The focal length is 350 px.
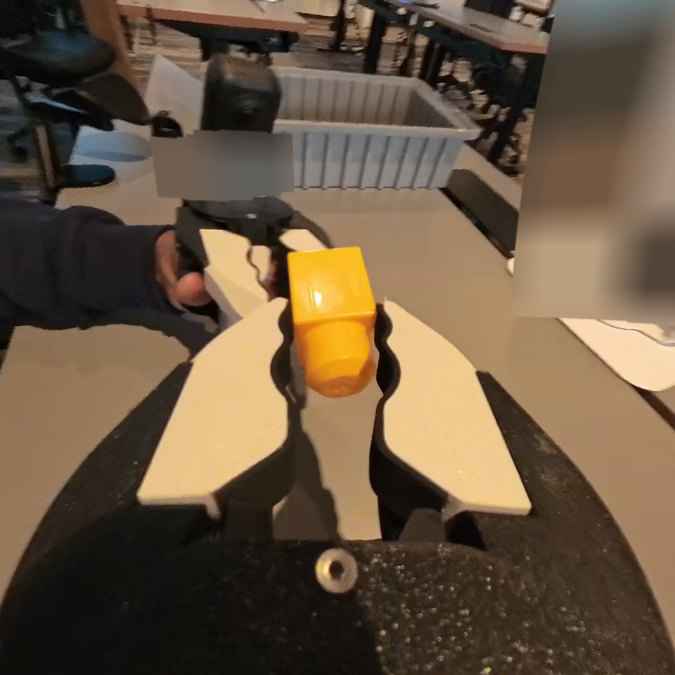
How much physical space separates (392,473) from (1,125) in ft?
10.724

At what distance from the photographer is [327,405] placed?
315 mm

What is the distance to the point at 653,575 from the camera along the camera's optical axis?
0.262 m

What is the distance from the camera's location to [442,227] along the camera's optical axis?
1.762 feet

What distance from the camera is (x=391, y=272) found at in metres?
0.450

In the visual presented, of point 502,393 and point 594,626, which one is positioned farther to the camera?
point 502,393

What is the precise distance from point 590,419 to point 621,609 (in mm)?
355

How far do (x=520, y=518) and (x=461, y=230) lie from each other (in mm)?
539

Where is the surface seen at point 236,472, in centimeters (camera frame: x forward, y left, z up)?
(6.7, 1.9, -2.5)

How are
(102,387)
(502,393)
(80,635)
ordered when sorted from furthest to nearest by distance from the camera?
(102,387) → (502,393) → (80,635)

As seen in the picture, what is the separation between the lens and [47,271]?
29.8 centimetres

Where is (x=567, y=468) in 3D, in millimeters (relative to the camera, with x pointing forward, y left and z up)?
(71, -46, -26)

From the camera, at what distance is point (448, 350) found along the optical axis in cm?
10.3

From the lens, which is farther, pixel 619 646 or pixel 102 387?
pixel 102 387

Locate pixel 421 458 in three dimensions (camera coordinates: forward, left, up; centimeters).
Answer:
(7.2, -1.7, -2.4)

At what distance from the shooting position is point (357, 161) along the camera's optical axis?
0.542 m

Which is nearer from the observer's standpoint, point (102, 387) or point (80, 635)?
point (80, 635)

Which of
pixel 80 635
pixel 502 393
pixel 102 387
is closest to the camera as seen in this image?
pixel 80 635

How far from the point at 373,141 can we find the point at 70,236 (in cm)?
41.9

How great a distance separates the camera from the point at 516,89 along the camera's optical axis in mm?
2295

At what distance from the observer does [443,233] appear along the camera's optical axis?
1.725ft

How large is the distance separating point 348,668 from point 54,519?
5.2 cm

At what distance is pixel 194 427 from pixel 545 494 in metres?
0.071
